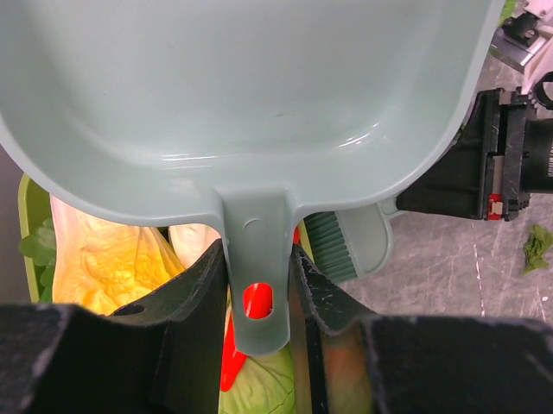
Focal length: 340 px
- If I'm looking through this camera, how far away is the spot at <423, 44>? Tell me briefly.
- Somewhere near 0.115 m.
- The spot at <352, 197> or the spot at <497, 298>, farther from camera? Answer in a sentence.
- The spot at <497, 298>, it's more distant.
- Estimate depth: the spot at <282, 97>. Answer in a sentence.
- The spot at <282, 97> sits about 0.128 m away.
